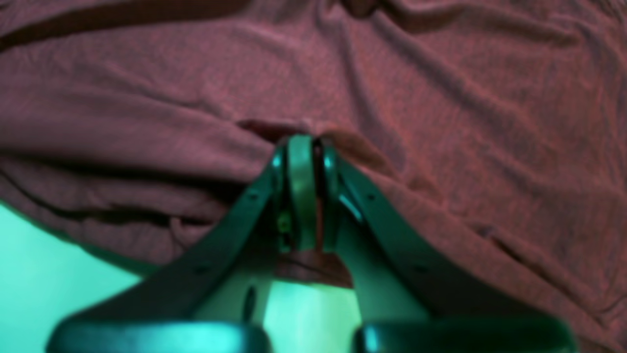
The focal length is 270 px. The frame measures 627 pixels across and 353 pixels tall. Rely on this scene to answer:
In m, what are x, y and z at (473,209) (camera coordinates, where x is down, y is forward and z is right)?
(0.017, 0.142, 0.084)

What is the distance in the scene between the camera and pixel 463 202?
0.469 ft

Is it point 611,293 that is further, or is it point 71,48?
point 71,48

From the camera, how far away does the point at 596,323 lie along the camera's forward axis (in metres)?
0.123

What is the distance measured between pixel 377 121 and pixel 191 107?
0.117m

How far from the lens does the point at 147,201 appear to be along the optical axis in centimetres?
13.8

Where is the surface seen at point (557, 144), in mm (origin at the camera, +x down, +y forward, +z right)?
(-18, 149, 137)

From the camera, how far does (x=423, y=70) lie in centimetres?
16.6

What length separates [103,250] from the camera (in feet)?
0.462

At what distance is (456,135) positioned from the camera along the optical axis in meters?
0.154

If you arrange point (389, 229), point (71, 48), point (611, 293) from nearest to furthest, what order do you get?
point (389, 229)
point (611, 293)
point (71, 48)

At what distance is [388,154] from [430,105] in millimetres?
41

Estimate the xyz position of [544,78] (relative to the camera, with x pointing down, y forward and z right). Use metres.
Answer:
(-0.060, 0.162, 0.140)

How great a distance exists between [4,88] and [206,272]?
0.724 feet

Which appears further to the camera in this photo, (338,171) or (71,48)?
(71,48)

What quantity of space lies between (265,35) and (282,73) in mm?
32

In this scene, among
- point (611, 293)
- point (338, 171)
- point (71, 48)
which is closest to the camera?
point (338, 171)

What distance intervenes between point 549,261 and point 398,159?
87 millimetres

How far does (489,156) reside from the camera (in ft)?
0.488

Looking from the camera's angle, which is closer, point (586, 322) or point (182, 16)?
point (586, 322)

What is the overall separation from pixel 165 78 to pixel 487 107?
0.664 ft

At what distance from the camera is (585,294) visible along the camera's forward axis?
0.412 ft

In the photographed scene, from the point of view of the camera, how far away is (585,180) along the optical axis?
0.143 meters
